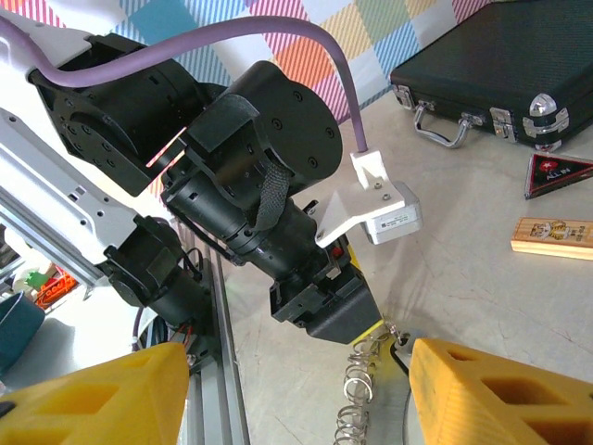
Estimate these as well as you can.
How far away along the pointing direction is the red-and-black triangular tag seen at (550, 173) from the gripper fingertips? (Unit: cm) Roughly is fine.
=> 26 cm.
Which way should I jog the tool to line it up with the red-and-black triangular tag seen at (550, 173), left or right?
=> Right.
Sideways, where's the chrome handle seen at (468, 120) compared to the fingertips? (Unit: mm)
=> 210 mm right.
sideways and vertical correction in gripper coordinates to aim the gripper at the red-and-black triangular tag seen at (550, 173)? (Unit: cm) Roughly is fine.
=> 24 cm right / 4 cm down.
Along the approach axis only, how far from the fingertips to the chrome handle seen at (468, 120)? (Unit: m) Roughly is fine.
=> 0.38 m.
